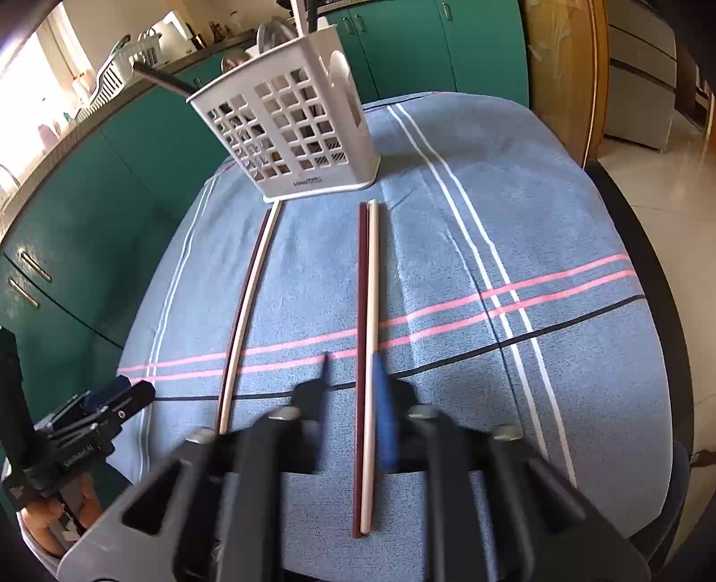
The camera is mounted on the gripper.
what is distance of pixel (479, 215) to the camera 193 millimetres.
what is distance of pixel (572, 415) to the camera 102 millimetres.
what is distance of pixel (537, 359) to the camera 127 millimetres.
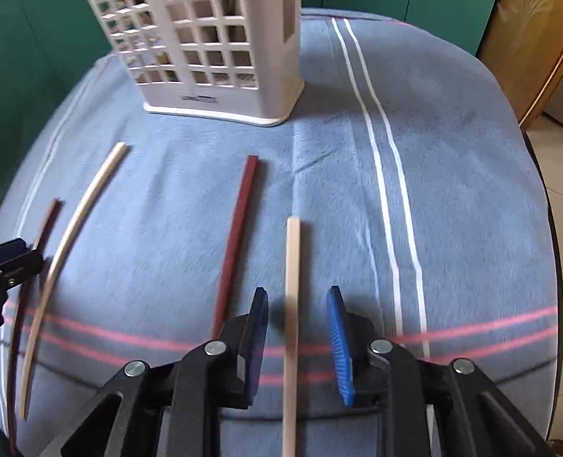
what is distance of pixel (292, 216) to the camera 153 millimetres.
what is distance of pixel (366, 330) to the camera 91 millimetres.
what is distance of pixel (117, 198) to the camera 168 millimetres.
